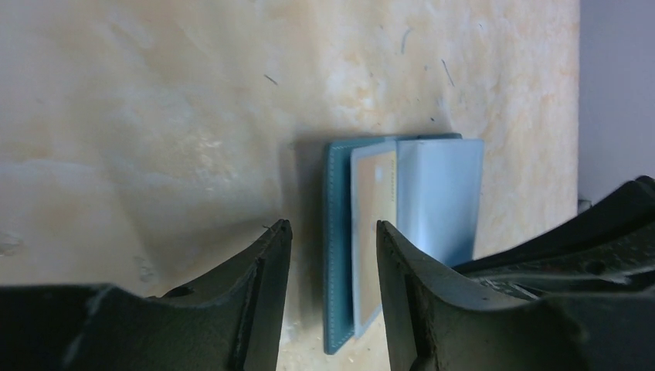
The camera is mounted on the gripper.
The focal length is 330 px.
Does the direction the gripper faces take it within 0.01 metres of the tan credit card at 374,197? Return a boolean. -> false
